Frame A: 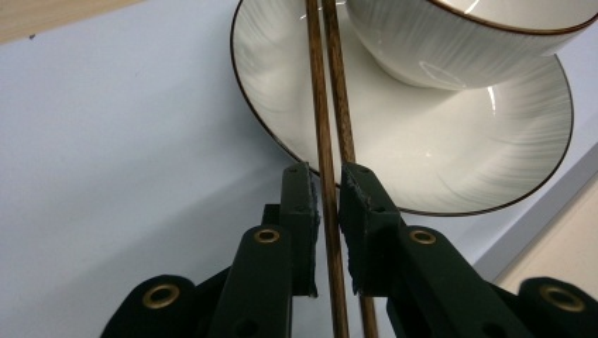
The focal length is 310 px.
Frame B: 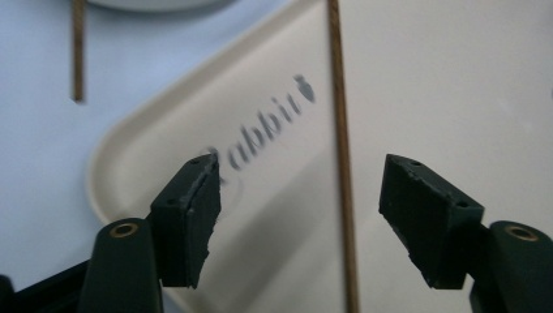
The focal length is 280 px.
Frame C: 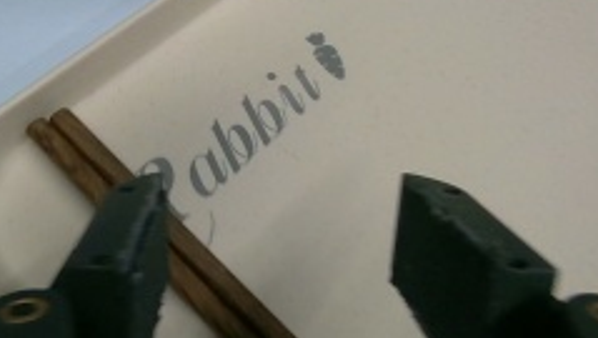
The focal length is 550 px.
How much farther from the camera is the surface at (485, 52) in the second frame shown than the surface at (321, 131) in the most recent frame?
3.5 cm

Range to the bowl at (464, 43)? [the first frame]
11.7 cm

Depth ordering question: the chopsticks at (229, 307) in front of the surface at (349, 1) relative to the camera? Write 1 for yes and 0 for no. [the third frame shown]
1

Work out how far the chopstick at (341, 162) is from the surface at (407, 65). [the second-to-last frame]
9.3 cm

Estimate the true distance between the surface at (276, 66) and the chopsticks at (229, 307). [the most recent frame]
8.5 cm

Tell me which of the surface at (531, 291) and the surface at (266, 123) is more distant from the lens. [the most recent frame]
The surface at (266, 123)

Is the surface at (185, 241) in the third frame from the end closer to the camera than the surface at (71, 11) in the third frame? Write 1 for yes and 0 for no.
1

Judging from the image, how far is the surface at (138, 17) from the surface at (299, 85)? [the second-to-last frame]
11.4 cm

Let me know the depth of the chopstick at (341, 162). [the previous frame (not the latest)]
16.3 cm

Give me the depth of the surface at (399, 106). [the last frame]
18.8 cm

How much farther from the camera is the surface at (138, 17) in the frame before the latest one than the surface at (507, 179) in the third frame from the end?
3.7 cm

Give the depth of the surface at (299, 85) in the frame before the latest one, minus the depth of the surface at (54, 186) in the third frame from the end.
4.0 cm

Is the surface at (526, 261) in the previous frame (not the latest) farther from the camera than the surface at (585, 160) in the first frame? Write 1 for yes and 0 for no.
0

